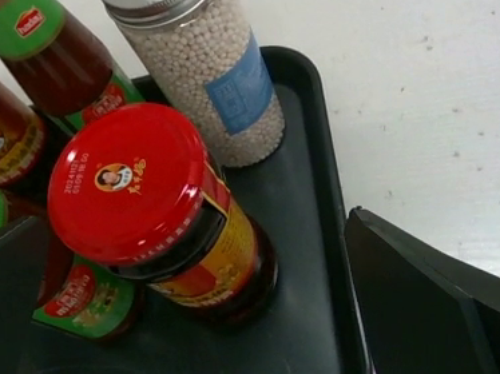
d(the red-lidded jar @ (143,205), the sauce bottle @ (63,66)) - 4.6 inches
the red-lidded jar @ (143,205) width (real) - 2.3 inches
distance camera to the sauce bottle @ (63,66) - 10.7 inches
